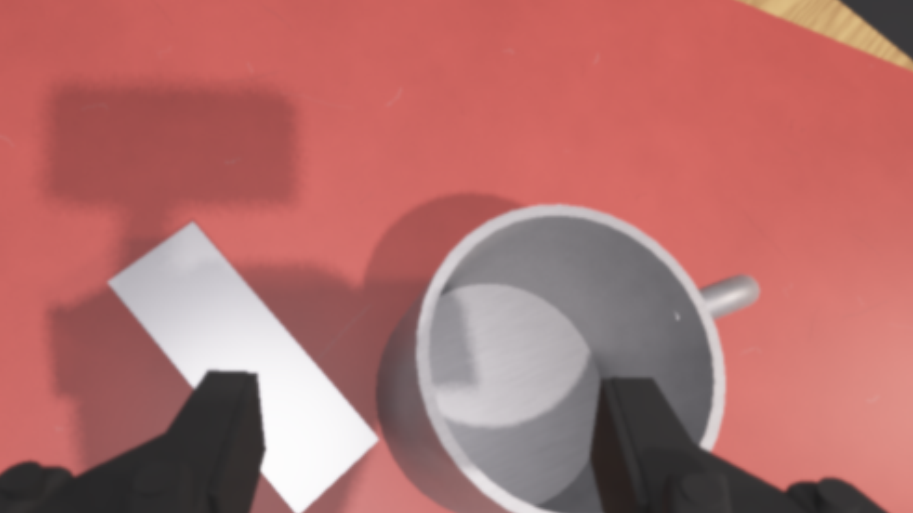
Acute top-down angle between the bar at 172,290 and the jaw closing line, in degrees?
46
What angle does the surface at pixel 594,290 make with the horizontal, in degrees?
90
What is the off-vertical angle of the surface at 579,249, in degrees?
0
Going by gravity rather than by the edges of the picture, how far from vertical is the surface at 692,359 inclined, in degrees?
0
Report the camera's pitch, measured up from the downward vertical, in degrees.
22
